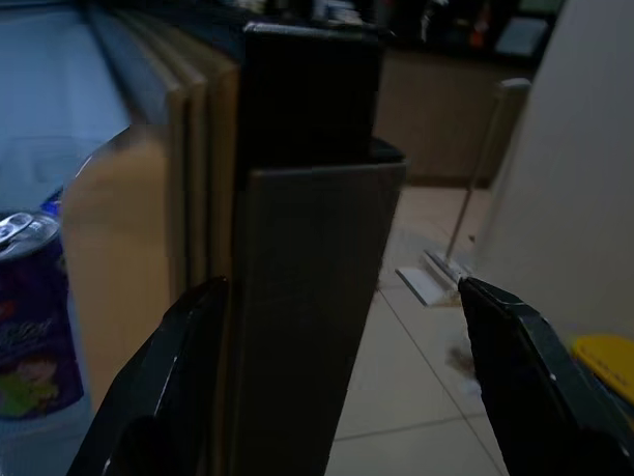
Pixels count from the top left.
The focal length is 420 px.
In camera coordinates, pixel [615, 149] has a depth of 33.3 inches.
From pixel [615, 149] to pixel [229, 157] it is 38.8 inches.
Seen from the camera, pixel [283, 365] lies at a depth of 5.2 inches.
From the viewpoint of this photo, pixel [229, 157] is 3.8 inches away.
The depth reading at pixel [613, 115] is 33.4 inches.
